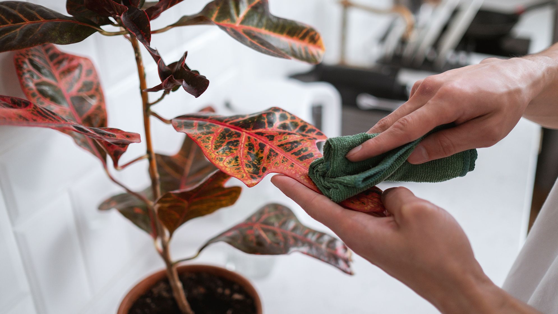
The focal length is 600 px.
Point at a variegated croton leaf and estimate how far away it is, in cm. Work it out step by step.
Location: (264, 148)
Opposite edges: (175, 117), (380, 191)
Span in the image = sqrt((380 - 175)^2 + (191 - 117)^2) = 218 px
Physical span: about 17.5 cm
Distance = focal length * physical span / span in the image = 600 * 17.5 / 218 = 48.2 cm
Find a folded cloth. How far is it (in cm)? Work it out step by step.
Location: (380, 168)
Opposite edges: (309, 171), (474, 163)
Span in the image = sqrt((474 - 309)^2 + (171 - 163)^2) = 165 px
Physical span: about 12.8 cm
Distance = focal length * physical span / span in the image = 600 * 12.8 / 165 = 46.5 cm
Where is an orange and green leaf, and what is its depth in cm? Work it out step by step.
Location: (283, 237)
Opposite edges: (213, 237), (349, 251)
Span in the image = sqrt((349 - 213)^2 + (251 - 237)^2) = 137 px
Physical span: about 13.2 cm
Distance = focal length * physical span / span in the image = 600 * 13.2 / 137 = 57.8 cm
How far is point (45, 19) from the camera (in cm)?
47.4
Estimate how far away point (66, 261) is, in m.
0.65
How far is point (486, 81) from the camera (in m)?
0.48
